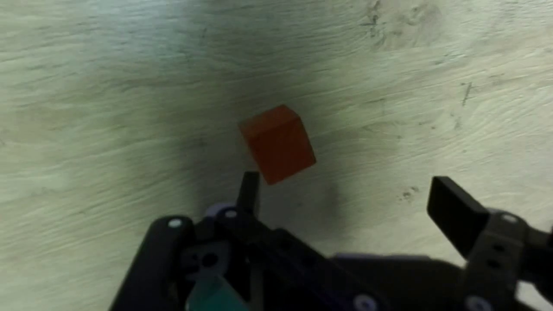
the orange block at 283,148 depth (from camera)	21 cm
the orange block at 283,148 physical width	4 cm
